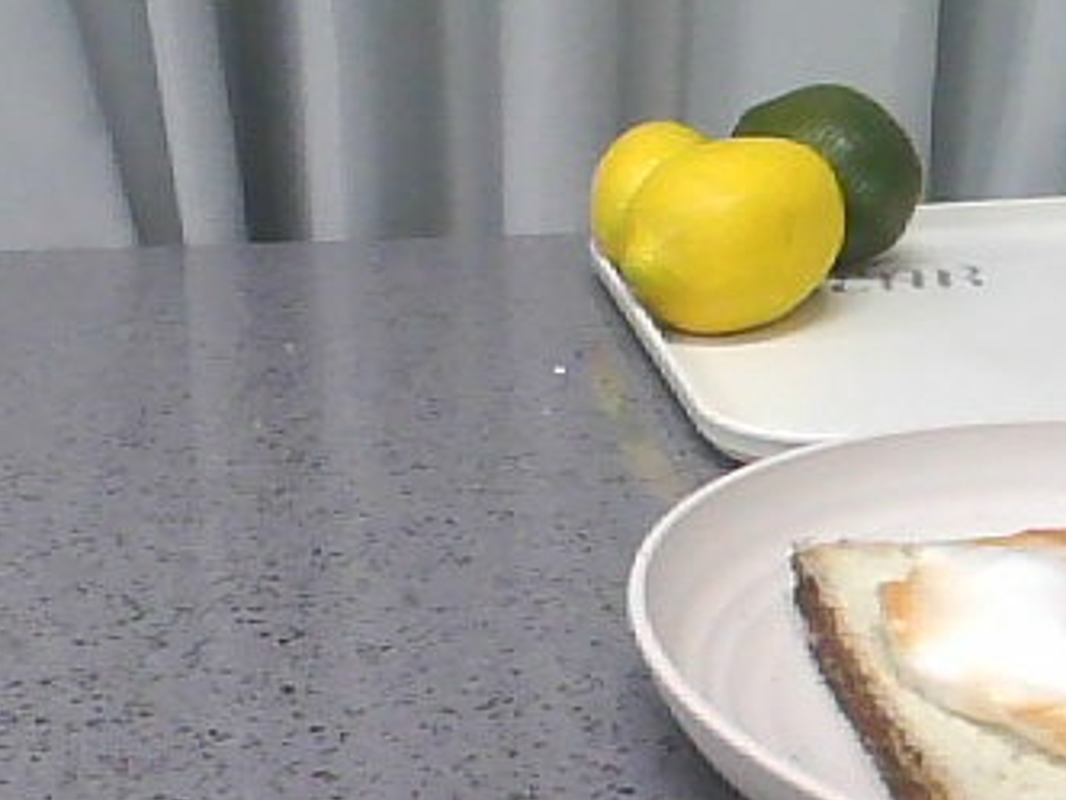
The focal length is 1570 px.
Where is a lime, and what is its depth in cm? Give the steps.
Pixel: (830, 117)
Opposite edges: (791, 94), (901, 235)
Size in pixels = √((901 - 791)² + (235 - 94)²) = 179 px
Physical size ≈ 6.8 cm
Depth = focal length × physical size / size in pixels = 1570 × 6.8 / 179 = 59.6 cm
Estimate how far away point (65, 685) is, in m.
0.32
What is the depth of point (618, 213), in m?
0.57
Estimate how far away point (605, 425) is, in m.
0.46
